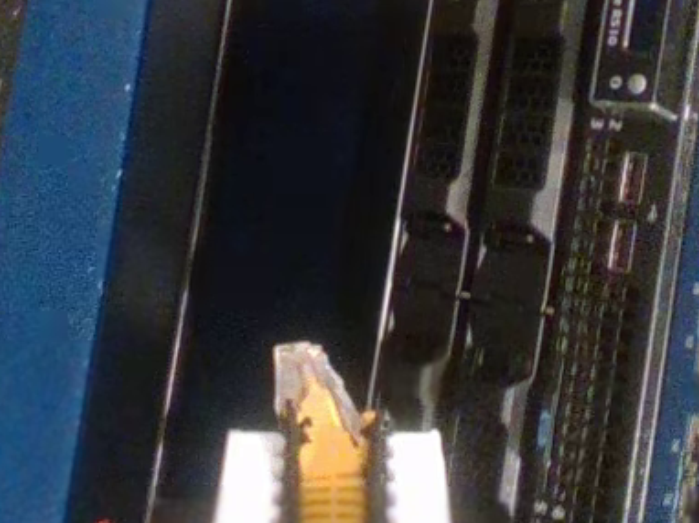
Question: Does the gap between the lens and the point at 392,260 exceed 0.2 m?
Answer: Yep

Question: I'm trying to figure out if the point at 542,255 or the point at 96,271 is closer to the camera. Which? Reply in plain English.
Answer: The point at 542,255 is closer.

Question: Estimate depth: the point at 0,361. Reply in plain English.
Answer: Estimated at 0.394 m.

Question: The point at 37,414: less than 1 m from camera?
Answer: Yep

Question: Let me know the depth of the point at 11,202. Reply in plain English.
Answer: About 0.385 m.

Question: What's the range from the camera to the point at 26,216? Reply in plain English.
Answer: The point at 26,216 sits about 0.391 m away.

